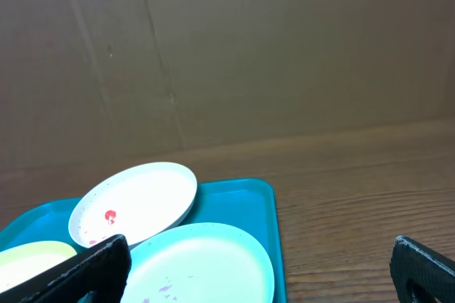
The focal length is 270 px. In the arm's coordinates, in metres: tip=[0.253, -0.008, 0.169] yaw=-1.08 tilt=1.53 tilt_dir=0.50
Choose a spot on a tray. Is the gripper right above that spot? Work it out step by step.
Tray: pixel (233, 202)
Where the gripper would land: below the image
Error right in the image: about -0.064 m
Error up in the image: about 0.272 m
Image right, in the arm's axes = (cos(yaw), sin(yaw)) = (cos(-1.08), sin(-1.08)) = (0.471, -0.882)
Image up, in the arm's axes = (-sin(yaw), cos(yaw)) = (0.882, 0.471)
Move = error right * image right + error up * image up = -0.064 * (0.471, -0.882) + 0.272 * (0.882, 0.471) = (0.210, 0.185) m
Goal = tip + move = (0.253, -0.008) + (0.210, 0.185) = (0.463, 0.177) m
Length of the move = sqrt(0.210^2 + 0.185^2) = 0.280 m
Lined up (within 0.02 m)? 0.280 >= 0.02, so no
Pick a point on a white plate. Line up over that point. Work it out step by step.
White plate: pixel (138, 204)
Where the gripper would land: below the image
Error right in the image: about -0.217 m
Error up in the image: about 0.278 m
Image right, in the arm's axes = (cos(yaw), sin(yaw)) = (cos(-1.08), sin(-1.08)) = (0.471, -0.882)
Image up, in the arm's axes = (-sin(yaw), cos(yaw)) = (0.882, 0.471)
Move = error right * image right + error up * image up = -0.217 * (0.471, -0.882) + 0.278 * (0.882, 0.471) = (0.143, 0.322) m
Goal = tip + move = (0.253, -0.008) + (0.143, 0.322) = (0.396, 0.314) m
Length of the move = sqrt(0.143^2 + 0.322^2) = 0.352 m
Already lined up (within 0.02 m)? 0.352 >= 0.02, so no
